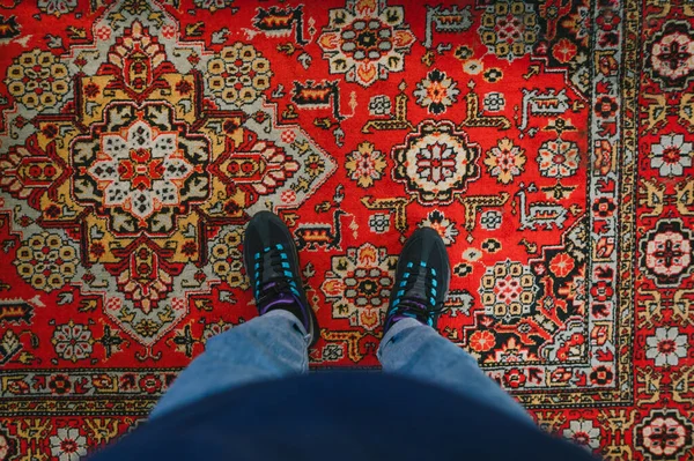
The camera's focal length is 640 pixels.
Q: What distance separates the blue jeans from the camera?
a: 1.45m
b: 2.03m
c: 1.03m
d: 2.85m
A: c
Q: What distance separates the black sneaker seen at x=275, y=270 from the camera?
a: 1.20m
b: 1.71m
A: a
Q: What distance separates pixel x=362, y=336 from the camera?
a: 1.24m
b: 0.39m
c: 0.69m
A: a
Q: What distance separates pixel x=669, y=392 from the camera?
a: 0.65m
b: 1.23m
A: b
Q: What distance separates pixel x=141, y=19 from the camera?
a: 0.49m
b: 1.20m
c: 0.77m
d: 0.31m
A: b
